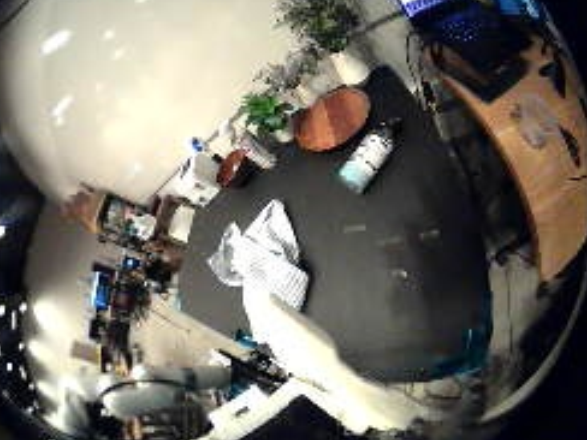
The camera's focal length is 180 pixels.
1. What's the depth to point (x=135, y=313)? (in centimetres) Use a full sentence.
From the viewpoint of this photo, point (x=135, y=313) is 347.1 centimetres away.
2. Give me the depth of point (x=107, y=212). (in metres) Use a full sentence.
The z-distance from the camera to point (x=107, y=212) is 1.656 metres.
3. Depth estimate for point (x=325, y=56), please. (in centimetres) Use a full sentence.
The distance between the lens and point (x=325, y=56) is 50.6 centimetres.
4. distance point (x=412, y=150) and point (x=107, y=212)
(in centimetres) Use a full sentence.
As the crow flies, point (x=412, y=150) to point (x=107, y=212) is 302.9 centimetres.
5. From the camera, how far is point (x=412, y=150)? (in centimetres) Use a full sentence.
The camera is separated from point (x=412, y=150) by 37.2 centimetres.
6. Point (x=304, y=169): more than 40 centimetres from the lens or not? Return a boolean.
True
